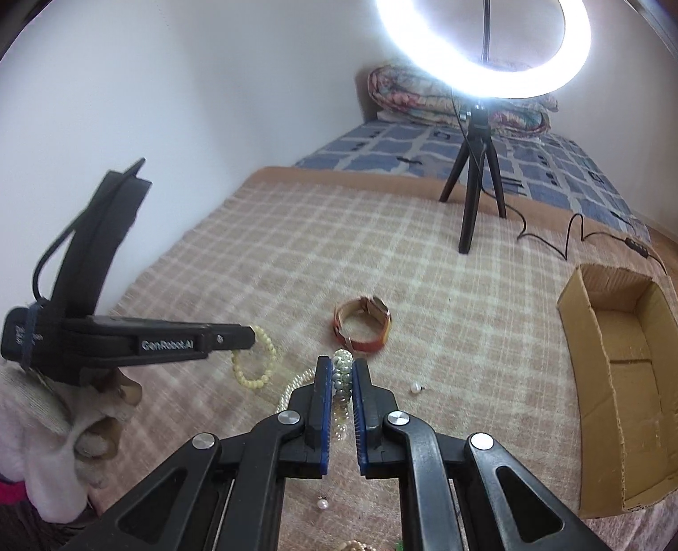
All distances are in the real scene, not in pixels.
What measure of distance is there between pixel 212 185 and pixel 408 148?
53.0 cm

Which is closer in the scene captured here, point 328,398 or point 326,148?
point 328,398

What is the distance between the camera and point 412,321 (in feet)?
0.91

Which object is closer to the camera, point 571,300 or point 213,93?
point 571,300

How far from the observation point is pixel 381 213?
43.5 cm

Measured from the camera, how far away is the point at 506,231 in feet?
1.20

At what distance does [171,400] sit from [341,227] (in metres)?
0.33

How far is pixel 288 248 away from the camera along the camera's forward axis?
39.8cm

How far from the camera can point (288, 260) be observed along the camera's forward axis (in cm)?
37.6

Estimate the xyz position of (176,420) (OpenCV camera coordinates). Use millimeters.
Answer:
(-170, 148, 219)

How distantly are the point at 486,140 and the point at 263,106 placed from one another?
0.53 metres

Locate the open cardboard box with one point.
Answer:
(625, 384)

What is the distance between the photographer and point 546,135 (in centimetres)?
90.9

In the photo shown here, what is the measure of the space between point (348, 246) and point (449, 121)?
0.87 meters

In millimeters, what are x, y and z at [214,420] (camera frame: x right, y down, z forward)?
(-121, 138, 219)

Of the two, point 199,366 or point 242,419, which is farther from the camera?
point 199,366

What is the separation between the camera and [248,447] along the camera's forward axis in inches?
2.40

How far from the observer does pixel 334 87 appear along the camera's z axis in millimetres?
800
